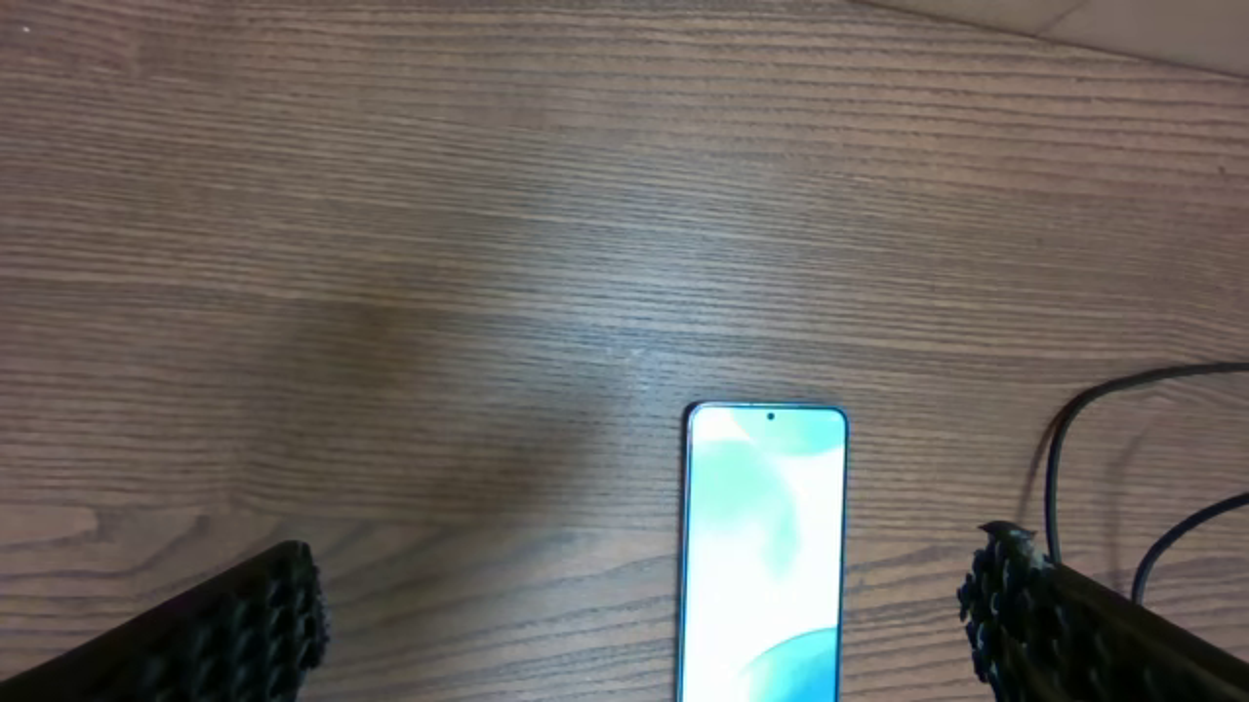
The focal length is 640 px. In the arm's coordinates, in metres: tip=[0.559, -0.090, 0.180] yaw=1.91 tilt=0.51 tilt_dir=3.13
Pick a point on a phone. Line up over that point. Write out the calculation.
Phone: pixel (765, 449)
Going straight down, the gripper lands at: (543, 437)
Gap right in the picture ≈ 0.097 m
Gap up in the picture ≈ -0.005 m
Picture right, in the arm's axes = (cos(yaw), sin(yaw)) = (cos(1.91), sin(1.91)) = (-0.333, 0.943)
Picture up, in the arm's axes = (-sin(yaw), cos(yaw)) = (-0.943, -0.333)
Move = gap right × picture right + gap up × picture up = 0.097 × (-0.333, 0.943) + (-0.005) × (-0.943, -0.333) = (-0.028, 0.093) m
Target = tip + move = (0.559, -0.090) + (-0.028, 0.093) = (0.531, 0.003) m
Distance to move = √((-0.028)² + 0.093²) = 0.097 m
Lined up already (within 0.02 m)? 0.097 ≥ 0.02, so no
